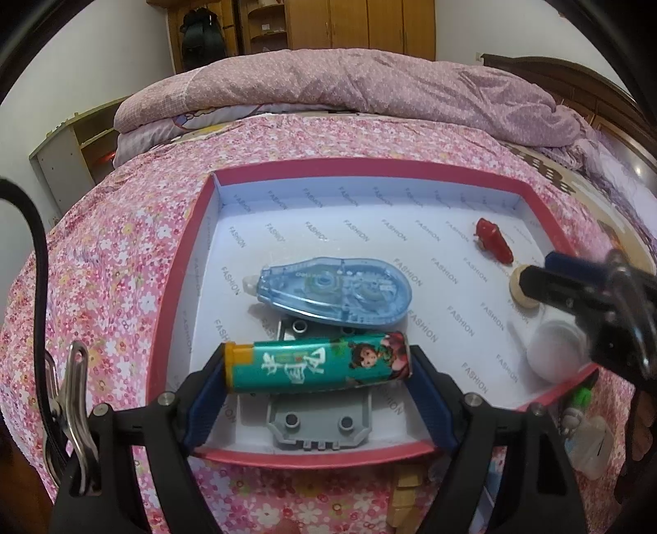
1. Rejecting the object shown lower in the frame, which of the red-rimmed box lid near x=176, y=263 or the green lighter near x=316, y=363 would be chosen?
the red-rimmed box lid
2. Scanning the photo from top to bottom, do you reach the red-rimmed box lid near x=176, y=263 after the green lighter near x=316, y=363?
no
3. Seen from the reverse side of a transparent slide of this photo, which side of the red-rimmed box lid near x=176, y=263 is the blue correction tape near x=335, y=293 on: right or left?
left
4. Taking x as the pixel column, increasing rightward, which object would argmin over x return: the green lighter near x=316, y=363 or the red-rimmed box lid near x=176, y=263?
the red-rimmed box lid
